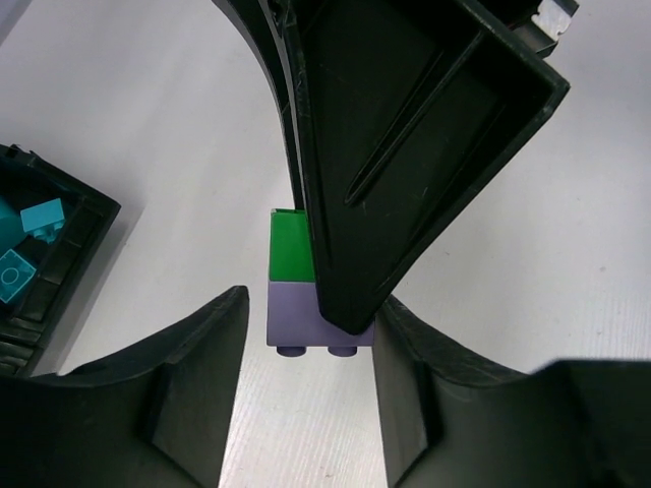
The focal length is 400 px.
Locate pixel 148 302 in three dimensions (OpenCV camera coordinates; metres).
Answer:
(-0.141, 0.042, 0.322)

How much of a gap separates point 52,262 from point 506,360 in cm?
35.0

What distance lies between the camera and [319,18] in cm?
8.9

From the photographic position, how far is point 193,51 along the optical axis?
0.39m

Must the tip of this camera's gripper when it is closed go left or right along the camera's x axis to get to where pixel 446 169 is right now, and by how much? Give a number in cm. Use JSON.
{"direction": "right", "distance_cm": 3.7}

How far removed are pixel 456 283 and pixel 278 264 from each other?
9.75 inches

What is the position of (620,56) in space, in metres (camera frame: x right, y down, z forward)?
(0.297, -0.192, 0.389)

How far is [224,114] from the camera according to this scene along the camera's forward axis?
371mm

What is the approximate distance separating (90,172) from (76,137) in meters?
0.04

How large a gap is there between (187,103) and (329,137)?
32.7cm

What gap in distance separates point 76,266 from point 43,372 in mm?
89

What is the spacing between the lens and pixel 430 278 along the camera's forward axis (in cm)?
32.8

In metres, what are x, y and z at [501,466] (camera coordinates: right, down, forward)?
(0.021, 0.025, 0.046)

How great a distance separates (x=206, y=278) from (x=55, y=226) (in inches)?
4.86

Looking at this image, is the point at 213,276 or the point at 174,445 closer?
the point at 174,445

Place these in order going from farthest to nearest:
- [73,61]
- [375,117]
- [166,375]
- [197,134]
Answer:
[73,61] → [197,134] → [375,117] → [166,375]

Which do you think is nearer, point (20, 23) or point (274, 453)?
point (274, 453)

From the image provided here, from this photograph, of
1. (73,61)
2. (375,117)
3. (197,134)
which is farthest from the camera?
(73,61)

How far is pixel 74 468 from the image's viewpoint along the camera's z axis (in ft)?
0.17

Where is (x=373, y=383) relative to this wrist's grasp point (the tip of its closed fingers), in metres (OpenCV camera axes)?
(0.046, 0.086, 0.156)

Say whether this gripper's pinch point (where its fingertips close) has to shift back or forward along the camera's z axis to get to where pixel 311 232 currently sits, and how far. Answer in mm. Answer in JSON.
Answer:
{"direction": "back", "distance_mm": 47}

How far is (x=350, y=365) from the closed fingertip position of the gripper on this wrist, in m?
0.18

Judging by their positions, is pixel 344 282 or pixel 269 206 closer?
pixel 344 282

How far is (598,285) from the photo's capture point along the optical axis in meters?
0.33

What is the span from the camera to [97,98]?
1.237 feet

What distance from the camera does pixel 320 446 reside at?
0.962ft

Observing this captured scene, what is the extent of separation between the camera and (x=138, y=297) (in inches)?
12.72
